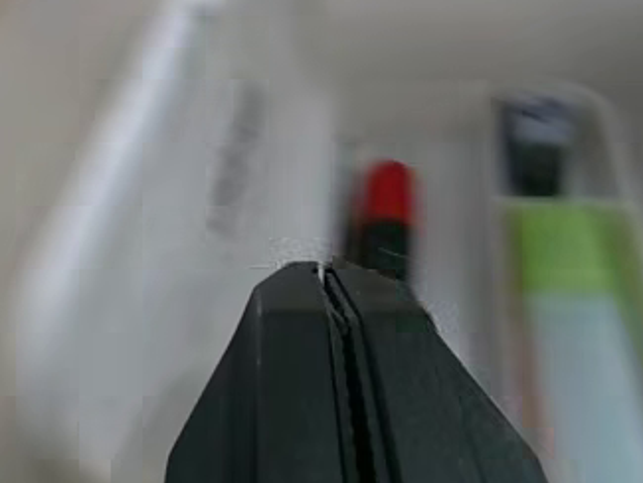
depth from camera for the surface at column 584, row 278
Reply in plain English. 18 cm.
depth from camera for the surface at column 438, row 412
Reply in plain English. 7 cm.
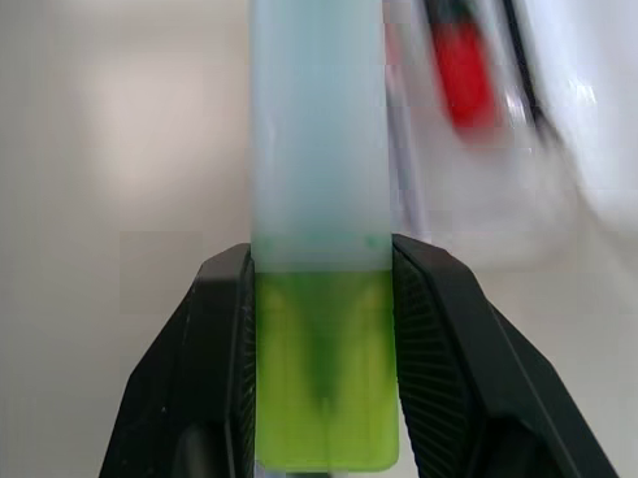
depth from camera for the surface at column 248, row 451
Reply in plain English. 7 cm.
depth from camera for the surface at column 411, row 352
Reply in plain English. 8 cm.
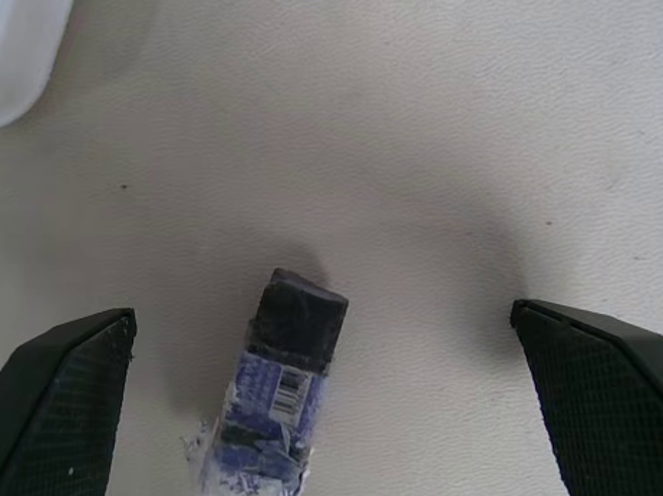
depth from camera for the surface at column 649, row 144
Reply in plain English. 11 cm.
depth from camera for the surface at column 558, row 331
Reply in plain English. 9 cm.
